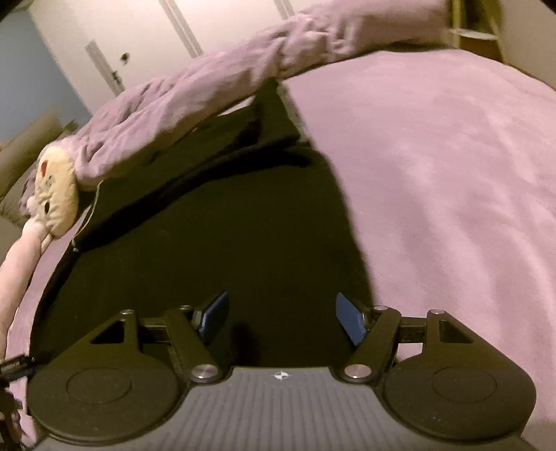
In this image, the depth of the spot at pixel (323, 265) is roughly 18.1 centimetres.
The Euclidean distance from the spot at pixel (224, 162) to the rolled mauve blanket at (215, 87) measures 34.1 centimetres.
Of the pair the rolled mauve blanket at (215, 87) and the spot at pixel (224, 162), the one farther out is the rolled mauve blanket at (215, 87).
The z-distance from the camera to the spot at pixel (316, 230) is 20.2 centimetres.
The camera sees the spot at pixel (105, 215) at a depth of 37.0 centimetres.
